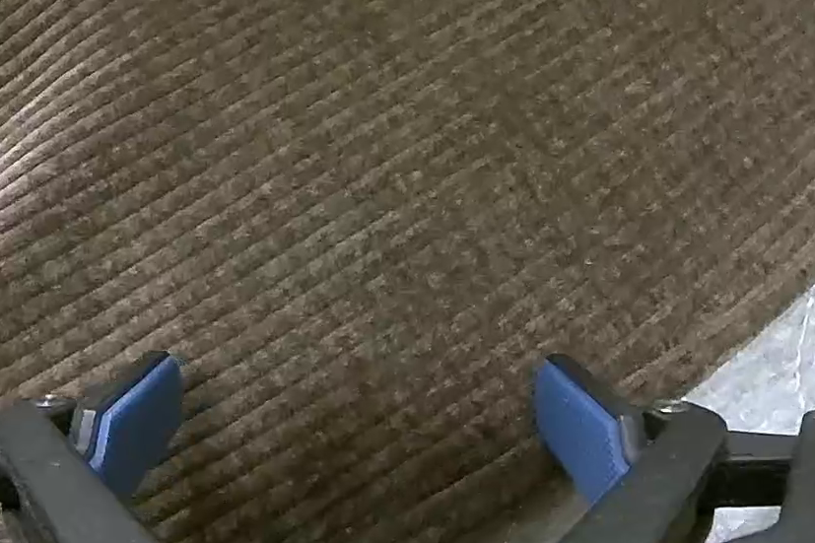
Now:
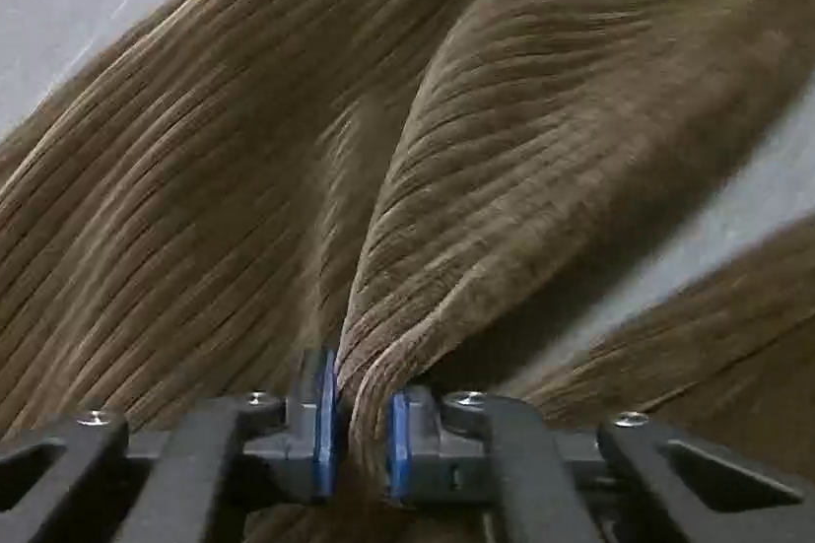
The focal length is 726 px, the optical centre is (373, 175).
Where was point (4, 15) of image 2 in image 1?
out of view
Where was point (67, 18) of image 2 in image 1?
out of view
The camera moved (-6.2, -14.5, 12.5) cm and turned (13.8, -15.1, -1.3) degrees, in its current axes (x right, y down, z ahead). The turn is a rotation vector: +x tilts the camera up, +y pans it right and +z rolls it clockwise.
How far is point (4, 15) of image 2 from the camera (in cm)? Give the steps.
Same point in image 1: out of view, so can't triangulate
Estimated depth ≈ 29.6 cm
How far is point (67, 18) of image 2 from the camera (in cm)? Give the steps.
Same point in image 1: out of view, so can't triangulate
Estimated depth ≈ 28.0 cm
